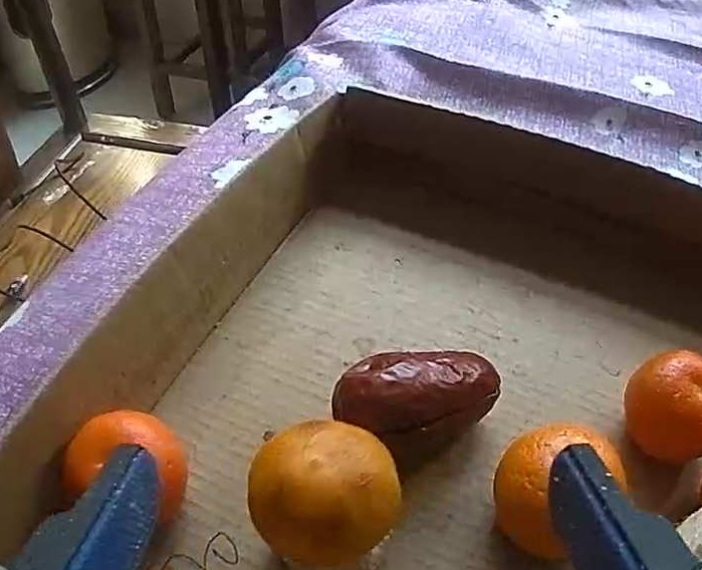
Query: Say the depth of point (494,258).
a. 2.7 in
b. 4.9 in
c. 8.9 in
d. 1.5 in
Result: c.
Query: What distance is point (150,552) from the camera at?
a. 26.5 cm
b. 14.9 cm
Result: b.
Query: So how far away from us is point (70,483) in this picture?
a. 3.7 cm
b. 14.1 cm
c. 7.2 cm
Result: b.
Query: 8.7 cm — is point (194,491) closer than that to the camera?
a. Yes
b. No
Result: b.
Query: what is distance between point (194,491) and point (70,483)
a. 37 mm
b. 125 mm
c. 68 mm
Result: a.
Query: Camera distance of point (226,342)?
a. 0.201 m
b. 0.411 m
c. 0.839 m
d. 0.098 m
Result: a.
